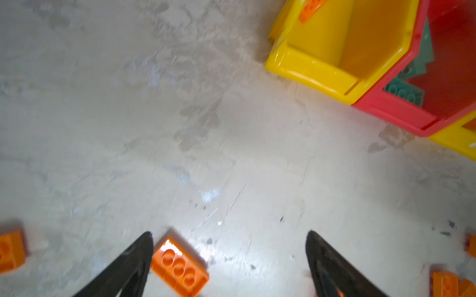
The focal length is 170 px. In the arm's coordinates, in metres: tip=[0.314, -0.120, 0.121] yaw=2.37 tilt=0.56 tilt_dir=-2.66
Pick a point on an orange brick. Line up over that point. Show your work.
Orange brick: pixel (176, 267)
Spot straight below the gripper: (209, 194)
Offset right in the picture ≈ -0.037 m
Offset up in the picture ≈ -0.071 m
Picture right, in the arm's axes = (cos(yaw), sin(yaw)) = (cos(2.37), sin(2.37)) = (-0.717, 0.697)
Picture up, in the arm's axes = (-sin(yaw), cos(yaw)) = (-0.697, -0.717)
Move = offset right × picture right + offset up × picture up = -0.037 × (-0.717, 0.697) + (-0.071) × (-0.697, -0.717) = (0.076, 0.025) m
Goal = tip + move = (0.314, -0.120) + (0.076, 0.025) = (0.390, -0.095) m
Length of the move = √(0.076² + 0.025²) = 0.080 m
Lined up before moving (within 0.02 m)? 0.080 ≥ 0.02, so no
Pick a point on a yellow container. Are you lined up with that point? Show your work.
Yellow container: pixel (336, 53)
Spot straight below the gripper: (209, 194)
Offset right in the picture ≈ 0.177 m
Offset up in the picture ≈ 0.178 m
Picture right, in the arm's axes = (cos(yaw), sin(yaw)) = (cos(2.37), sin(2.37)) = (-0.717, 0.697)
Picture up, in the arm's axes = (-sin(yaw), cos(yaw)) = (-0.697, -0.717)
Move = offset right × picture right + offset up × picture up = 0.177 × (-0.717, 0.697) + 0.178 × (-0.697, -0.717) = (-0.251, -0.004) m
Goal = tip + move = (0.314, -0.120) + (-0.251, -0.004) = (0.063, -0.124) m
Length of the move = √((-0.251)² + (-0.004)²) = 0.251 m
Lined up (within 0.02 m)? 0.251 ≥ 0.02, so no
